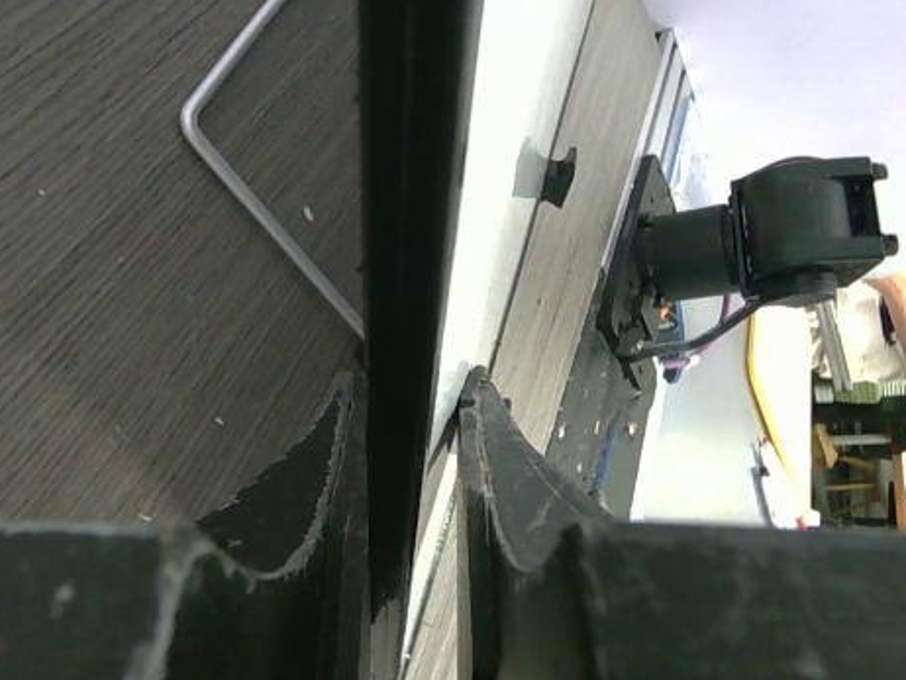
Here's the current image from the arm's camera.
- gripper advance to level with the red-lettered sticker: not in view
